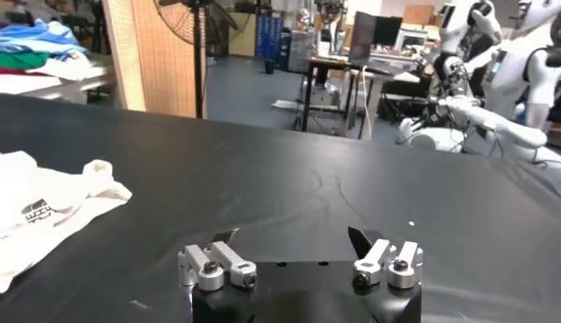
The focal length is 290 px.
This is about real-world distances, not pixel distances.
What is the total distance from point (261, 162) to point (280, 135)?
0.128 metres

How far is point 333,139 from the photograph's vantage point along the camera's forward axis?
0.583 metres

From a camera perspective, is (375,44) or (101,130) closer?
(101,130)

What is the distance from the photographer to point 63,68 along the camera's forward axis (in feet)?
2.933

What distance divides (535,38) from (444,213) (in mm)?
1554

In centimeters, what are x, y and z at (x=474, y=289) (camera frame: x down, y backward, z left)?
(11.9, -27.7, -18.7)

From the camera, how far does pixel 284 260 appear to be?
11.40 inches

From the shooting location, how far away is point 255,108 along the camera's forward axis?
3583 mm

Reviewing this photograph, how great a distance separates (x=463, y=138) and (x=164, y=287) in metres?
2.848

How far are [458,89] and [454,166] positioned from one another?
214.1 centimetres

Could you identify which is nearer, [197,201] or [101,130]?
[197,201]

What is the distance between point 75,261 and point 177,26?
1597 mm

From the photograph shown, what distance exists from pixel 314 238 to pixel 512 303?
7.59 inches

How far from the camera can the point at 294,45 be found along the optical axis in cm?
597.7

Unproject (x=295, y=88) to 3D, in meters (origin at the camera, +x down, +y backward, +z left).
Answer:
(-1.296, -4.795, -0.232)

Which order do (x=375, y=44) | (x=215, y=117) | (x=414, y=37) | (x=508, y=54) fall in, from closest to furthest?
(x=508, y=54) < (x=215, y=117) < (x=375, y=44) < (x=414, y=37)

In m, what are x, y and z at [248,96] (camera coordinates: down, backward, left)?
(-0.973, -4.055, 0.469)

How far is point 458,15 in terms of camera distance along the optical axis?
87.09 inches

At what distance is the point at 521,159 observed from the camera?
4.751 feet

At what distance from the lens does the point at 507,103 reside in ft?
4.869

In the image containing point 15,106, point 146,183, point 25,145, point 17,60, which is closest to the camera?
point 146,183

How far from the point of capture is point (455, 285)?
27.8 cm

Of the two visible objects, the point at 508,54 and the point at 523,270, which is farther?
the point at 508,54
